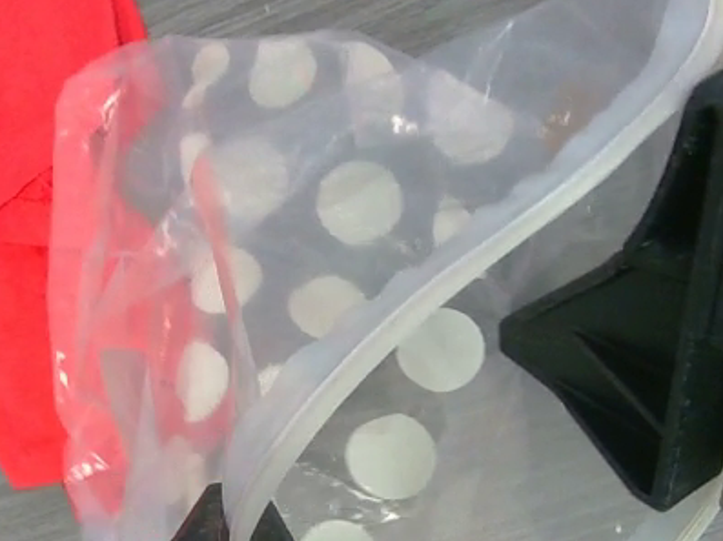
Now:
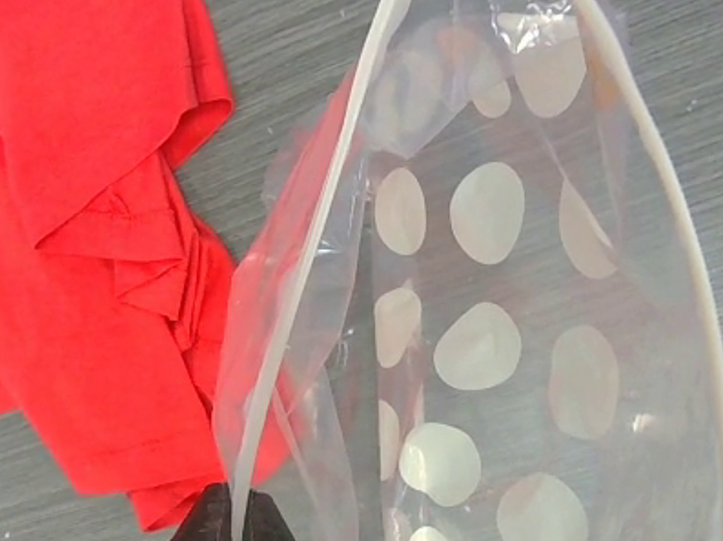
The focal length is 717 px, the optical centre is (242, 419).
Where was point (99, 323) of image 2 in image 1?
[32, 311]
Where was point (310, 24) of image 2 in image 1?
[236, 19]
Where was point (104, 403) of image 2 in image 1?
[38, 392]
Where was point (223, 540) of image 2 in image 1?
on the gripper
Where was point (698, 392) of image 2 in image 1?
hidden
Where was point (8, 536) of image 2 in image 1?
out of view
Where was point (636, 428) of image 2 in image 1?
hidden
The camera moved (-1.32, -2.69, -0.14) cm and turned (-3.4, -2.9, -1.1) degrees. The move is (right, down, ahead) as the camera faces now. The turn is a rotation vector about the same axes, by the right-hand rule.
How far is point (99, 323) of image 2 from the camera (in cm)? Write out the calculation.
Same point in image 1: (32, 311)
Lens distortion: small
Without the rotation = (32, 311) rotated by (3.4, 2.9, 1.1) degrees = (71, 265)
Shift in y = 265 − 323 = -58 px
Pixels from centre = 265 − 419 = -154 px
Depth = (focal length × move down − pixels from centre × move ahead) / shift = (717 × (-2.69) − (-154) × (-0.14)) / (-58) = (-1928.73 − 21.56) / (-58) = -1950.29 / (-58) = 33.6 cm
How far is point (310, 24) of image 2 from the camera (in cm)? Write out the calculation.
Same point in image 1: (236, 19)
Lens distortion: small
Without the rotation = (236, 19) rotated by (3.4, 2.9, 1.1) degrees = (281, -39)
Shift in y = -39 − 24 = -63 px
Pixels from centre = -39 − 419 = -458 px
Depth = (focal length × move down − pixels from centre × move ahead) / shift = (717 × (-2.69) − (-458) × (-0.14)) / (-63) = (-1928.73 − 64.12) / (-63) = -1992.85 / (-63) = 31.6 cm
